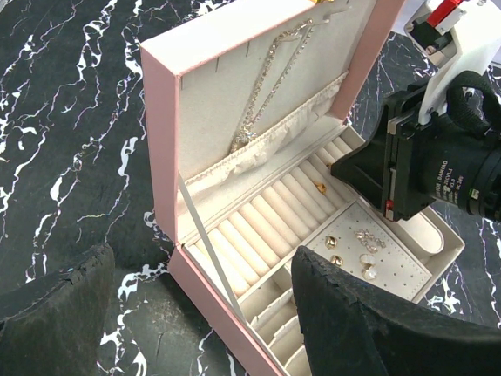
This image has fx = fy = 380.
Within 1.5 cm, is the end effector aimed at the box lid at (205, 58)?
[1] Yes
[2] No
[2]
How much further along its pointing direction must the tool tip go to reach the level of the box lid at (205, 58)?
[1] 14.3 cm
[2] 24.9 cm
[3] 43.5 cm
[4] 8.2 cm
[4]
